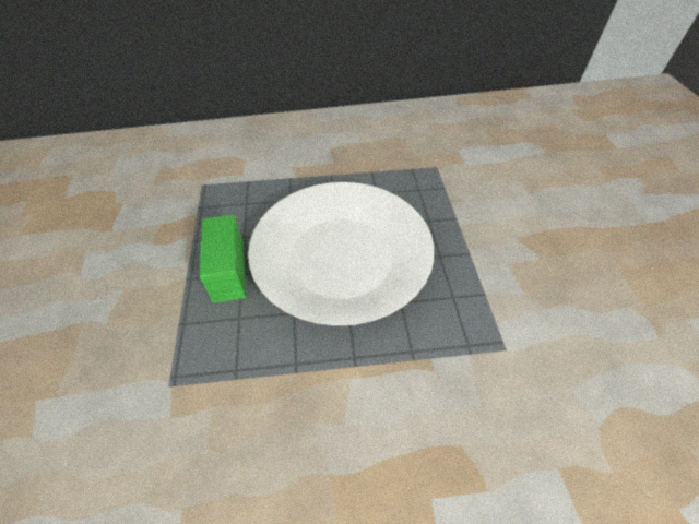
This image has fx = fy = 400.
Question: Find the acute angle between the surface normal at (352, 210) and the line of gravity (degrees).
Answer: 24 deg.

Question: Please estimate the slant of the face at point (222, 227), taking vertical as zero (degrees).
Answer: 90 deg.

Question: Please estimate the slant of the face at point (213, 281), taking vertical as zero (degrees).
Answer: 0 deg.

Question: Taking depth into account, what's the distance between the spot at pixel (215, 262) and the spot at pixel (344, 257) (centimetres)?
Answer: 13.5 centimeters.

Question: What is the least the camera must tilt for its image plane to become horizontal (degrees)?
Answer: 38 deg.

